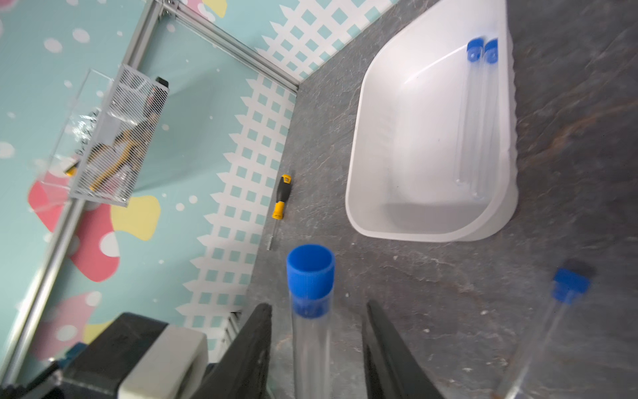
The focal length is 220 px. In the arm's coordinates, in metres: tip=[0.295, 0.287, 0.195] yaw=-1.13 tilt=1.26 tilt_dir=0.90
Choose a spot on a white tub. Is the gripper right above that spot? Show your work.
White tub: at (379, 138)
Spot straight below the gripper: (493, 334)
Gap right in the image: about -0.047 m
Gap up in the image: about 0.227 m
Image right, in the arm's axes = (cos(yaw), sin(yaw)) = (cos(-1.13), sin(-1.13)) = (0.427, -0.904)
Image up, in the arm's axes = (-sin(yaw), cos(yaw)) = (0.904, 0.427)
Move = gap right * image right + gap up * image up = -0.047 * (0.427, -0.904) + 0.227 * (0.904, 0.427) = (0.185, 0.139) m
Goal = tip + move = (0.295, 0.287) + (0.185, 0.139) = (0.480, 0.426) m
Distance to move = sqrt(0.185^2 + 0.139^2) = 0.231 m
Lined up (within 0.02 m)? 0.231 >= 0.02, so no
